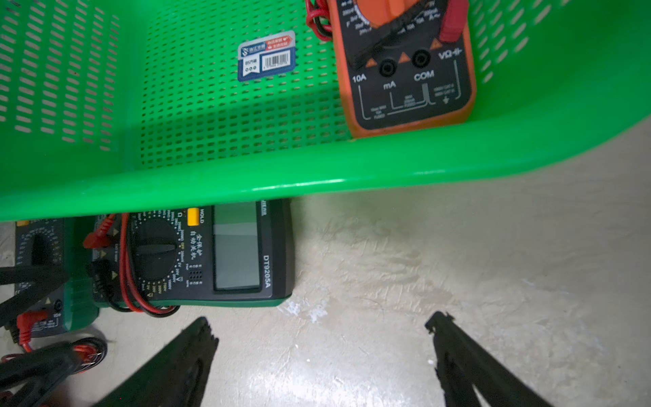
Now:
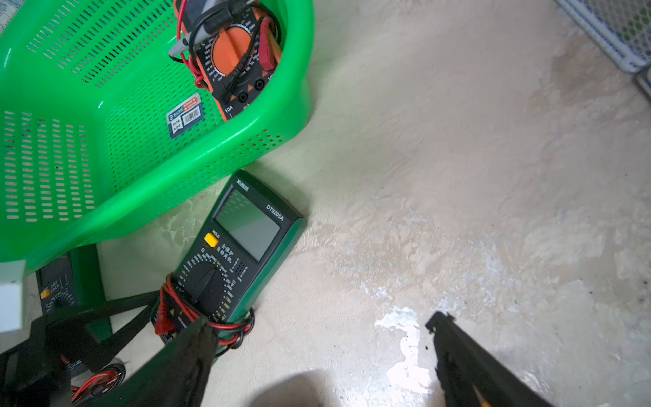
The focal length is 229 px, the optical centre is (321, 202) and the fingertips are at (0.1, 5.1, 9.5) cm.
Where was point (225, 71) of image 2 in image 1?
[374, 18]
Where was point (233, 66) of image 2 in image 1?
[391, 16]
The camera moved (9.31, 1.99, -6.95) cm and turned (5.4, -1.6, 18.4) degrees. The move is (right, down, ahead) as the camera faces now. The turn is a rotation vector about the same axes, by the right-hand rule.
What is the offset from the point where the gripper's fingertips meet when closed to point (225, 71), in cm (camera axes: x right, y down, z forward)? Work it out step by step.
In image 1: (374, 18)
Lens distortion: small
With the camera's turn undone = (374, 18) rotated by (-5.4, 1.6, -18.4) degrees = (323, 43)
Disparity in x = 323 - 225 = 98 px
Pixels from centre = 323 - 321 = 2 px
Depth = (focal length * move right - pixels from centre * move ahead) / disparity = (229 * 9.31 - 2 * (-6.95)) / 98 = (2131.99 - (-13.9)) / 98 = 2145.89 / 98 = 21.9 cm
Right of the camera ~ -9.1 cm
Down from the camera ~ -11.8 cm
Offset = (right, down, depth) - fingertips = (-9.1, -11.8, 21.9) - (0.1, 5.1, 9.5) = (-9.2, -16.9, 12.4) cm
Between the fingers? no
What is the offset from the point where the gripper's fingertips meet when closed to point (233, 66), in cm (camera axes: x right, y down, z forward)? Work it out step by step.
In image 1: (391, 16)
Lens distortion: small
With the camera's turn undone = (391, 16) rotated by (-5.4, 1.6, -18.4) degrees = (338, 36)
Disparity in x = 338 - 233 = 105 px
Pixels from centre = 338 - 321 = 17 px
Depth = (focal length * move right - pixels from centre * move ahead) / disparity = (229 * 9.31 - 17 * (-6.95)) / 105 = (2131.99 - (-118.15)) / 105 = 2250.14 / 105 = 21.4 cm
Right of the camera ~ -8.2 cm
Down from the camera ~ -11.8 cm
Offset = (right, down, depth) - fingertips = (-8.2, -11.8, 21.4) - (0.1, 5.1, 9.5) = (-8.3, -16.9, 11.9) cm
Between the fingers? no
